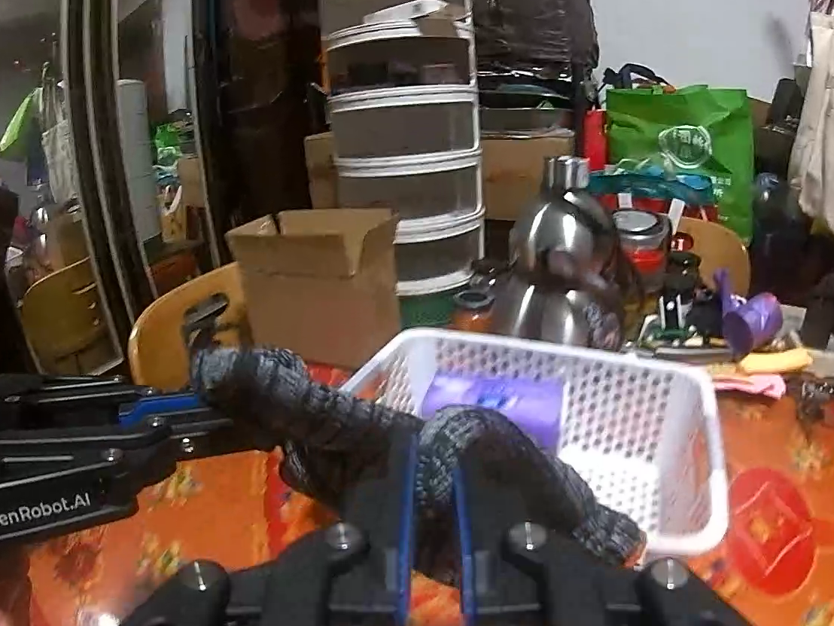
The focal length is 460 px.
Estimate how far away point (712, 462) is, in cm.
27.2
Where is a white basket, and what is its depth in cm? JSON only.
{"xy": [637, 423], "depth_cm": 41.8}
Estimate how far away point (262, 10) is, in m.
1.001
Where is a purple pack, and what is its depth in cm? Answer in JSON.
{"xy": [529, 403], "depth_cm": 38.2}
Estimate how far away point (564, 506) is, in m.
0.149
